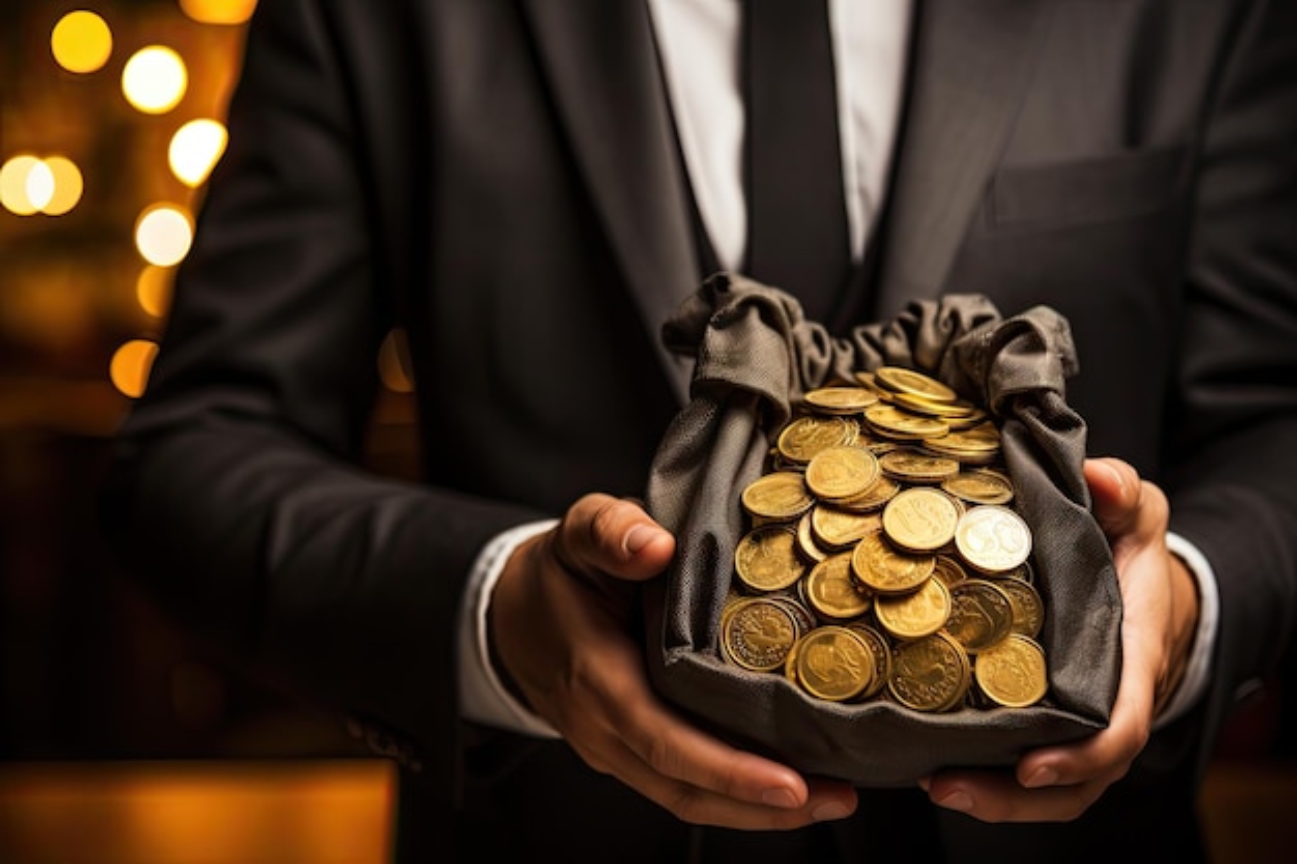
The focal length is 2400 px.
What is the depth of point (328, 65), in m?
1.186
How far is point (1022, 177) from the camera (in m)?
1.127
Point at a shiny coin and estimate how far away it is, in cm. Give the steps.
Location: (993, 537)
Opposite edges: (958, 525), (1030, 552)
Size in the image = √((1030 − 958)² + (552 − 525)²) = 77 px
Real size ≈ 2.8 cm
Distance from the camera = focal length × real size ÷ size in the image = 2400 × 2.8 ÷ 77 = 87.3 cm
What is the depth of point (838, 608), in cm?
85.9
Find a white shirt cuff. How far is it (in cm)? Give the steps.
Location: (475, 643)
Opposite edges: (492, 539), (492, 724)
Size in the image = 724 − 539 = 185 px
Real size ≈ 8.0 cm
Distance from the camera = focal length × real size ÷ size in the image = 2400 × 8.0 ÷ 185 = 103.8 cm
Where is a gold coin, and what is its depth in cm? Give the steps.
Location: (904, 423)
Opposite edges: (865, 417), (947, 432)
Size in the image = √((947 − 865)² + (432 − 417)²) = 83 px
Real size ≈ 3.2 cm
Distance from the camera = focal length × real size ÷ size in the image = 2400 × 3.2 ÷ 83 = 92.5 cm
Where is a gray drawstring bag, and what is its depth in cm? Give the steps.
Location: (736, 452)
Opposite edges: (715, 278), (1018, 755)
Size in the image = √((1018 − 715)² + (755 − 278)²) = 565 px
Real size ≈ 20.9 cm
Distance from the camera = focal length × real size ÷ size in the image = 2400 × 20.9 ÷ 565 = 88.8 cm
